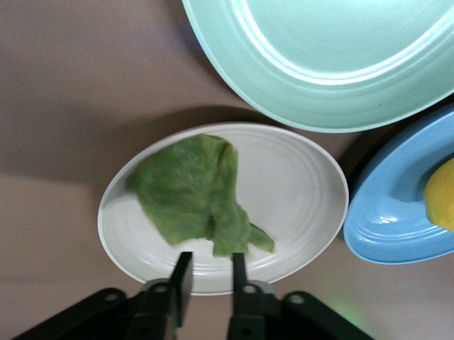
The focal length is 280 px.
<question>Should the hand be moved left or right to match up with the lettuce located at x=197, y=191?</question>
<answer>left</answer>
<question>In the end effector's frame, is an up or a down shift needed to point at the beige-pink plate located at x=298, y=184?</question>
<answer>up</answer>
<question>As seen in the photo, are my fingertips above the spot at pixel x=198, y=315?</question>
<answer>yes</answer>
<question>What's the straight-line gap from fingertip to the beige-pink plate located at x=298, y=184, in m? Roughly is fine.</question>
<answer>about 0.10 metres</answer>
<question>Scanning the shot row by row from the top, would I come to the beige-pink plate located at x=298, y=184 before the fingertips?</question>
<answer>yes</answer>
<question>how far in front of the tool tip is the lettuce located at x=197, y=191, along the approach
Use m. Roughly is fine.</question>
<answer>about 0.04 metres</answer>
